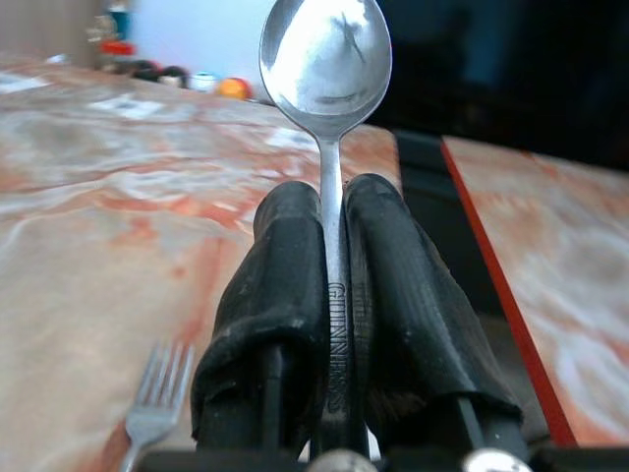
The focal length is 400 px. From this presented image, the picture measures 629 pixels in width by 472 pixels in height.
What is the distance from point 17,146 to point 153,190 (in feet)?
0.612

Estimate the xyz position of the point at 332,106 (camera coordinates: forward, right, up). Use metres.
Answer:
(0.122, 0.007, 0.038)

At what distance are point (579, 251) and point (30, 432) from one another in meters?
0.510

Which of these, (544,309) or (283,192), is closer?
(283,192)

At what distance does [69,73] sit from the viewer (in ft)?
2.683

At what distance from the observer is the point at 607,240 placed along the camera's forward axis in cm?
48.4

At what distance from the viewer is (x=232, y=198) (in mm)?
432

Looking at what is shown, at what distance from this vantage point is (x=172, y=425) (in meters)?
0.199

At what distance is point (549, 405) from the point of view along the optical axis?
248 mm

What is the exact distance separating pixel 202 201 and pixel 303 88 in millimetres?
310

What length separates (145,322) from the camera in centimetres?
25.6

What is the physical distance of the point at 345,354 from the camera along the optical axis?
0.235 ft

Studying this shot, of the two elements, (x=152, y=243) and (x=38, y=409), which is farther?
(x=152, y=243)

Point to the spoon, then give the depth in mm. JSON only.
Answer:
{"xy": [326, 60], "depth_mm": 124}

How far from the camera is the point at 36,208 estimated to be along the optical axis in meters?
0.351

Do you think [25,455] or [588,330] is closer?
[25,455]

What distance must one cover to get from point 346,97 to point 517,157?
2.530ft

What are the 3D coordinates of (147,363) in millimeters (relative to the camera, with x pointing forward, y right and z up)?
(228, -93, -77)
